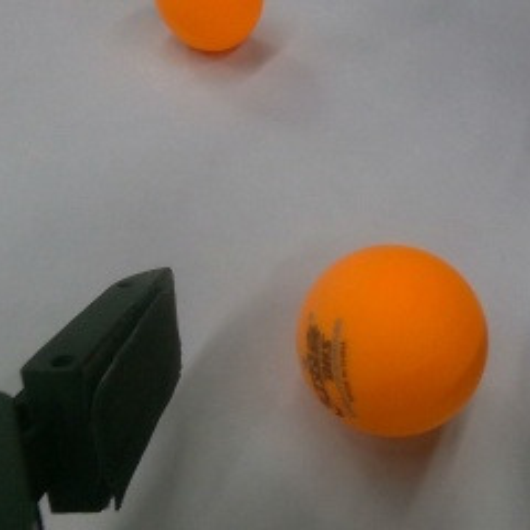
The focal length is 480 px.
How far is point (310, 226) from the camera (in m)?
0.14
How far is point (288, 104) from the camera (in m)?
0.18
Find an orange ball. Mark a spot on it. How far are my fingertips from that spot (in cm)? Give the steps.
Where the fingertips would meet: at (353, 292), depth: about 11.2 cm
Orange ball: at (213, 25), depth: about 16.8 cm
Forward = object depth - fingertip depth = 16.8 - 11.2 = 5.6 cm
Right of the fingertips: about -4.4 cm
Down from the fingertips: about -9.1 cm
Distance = sqrt(forward^2 + right^2 + down^2) = sqrt(5.6^2 + (-4.4)^2 + (-9.1)^2) = 11.6 cm
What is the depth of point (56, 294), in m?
0.12
